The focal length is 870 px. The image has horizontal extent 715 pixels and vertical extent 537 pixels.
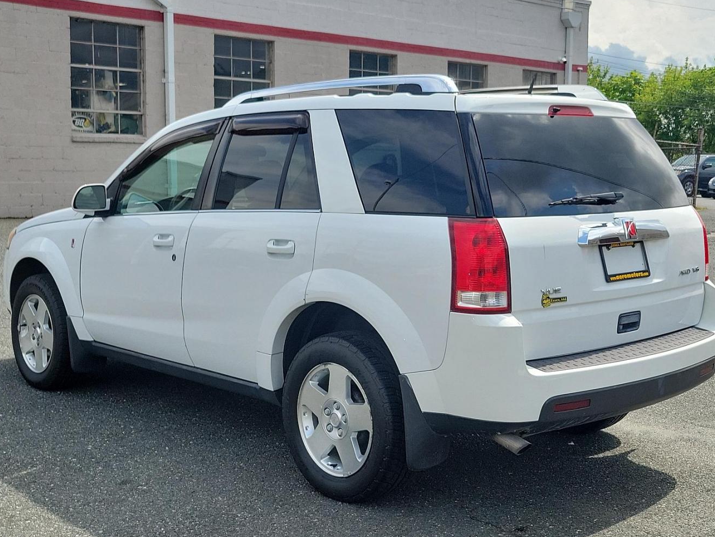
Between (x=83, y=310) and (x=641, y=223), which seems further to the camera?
(x=83, y=310)

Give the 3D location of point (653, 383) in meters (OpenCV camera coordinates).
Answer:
(1.35, 0.53, 3.96)

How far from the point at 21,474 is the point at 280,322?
1.56 metres

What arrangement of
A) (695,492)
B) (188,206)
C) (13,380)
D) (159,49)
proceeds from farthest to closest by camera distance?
1. (159,49)
2. (13,380)
3. (188,206)
4. (695,492)

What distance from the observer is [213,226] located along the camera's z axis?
15.6 feet

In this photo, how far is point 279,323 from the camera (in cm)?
435

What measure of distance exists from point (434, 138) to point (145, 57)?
608 inches

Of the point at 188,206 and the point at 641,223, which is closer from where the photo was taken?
the point at 641,223

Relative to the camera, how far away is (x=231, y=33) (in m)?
19.2

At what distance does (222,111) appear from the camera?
16.6 feet

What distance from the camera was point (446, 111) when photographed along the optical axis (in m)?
3.93

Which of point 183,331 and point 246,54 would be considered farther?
point 246,54

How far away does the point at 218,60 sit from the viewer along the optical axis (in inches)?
759

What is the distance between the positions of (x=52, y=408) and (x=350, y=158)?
110 inches

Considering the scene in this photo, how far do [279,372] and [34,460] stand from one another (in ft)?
4.70

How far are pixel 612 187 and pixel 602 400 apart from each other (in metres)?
1.02

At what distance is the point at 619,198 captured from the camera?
408 centimetres

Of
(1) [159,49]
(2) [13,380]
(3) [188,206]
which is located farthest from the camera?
(1) [159,49]

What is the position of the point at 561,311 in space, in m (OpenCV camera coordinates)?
(0.87, 0.18, 3.73)

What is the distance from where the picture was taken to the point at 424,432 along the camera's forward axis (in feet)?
12.5

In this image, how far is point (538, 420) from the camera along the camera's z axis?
3621mm

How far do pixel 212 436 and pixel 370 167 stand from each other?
196 centimetres

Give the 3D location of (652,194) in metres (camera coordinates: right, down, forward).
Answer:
(1.45, -0.36, 4.26)
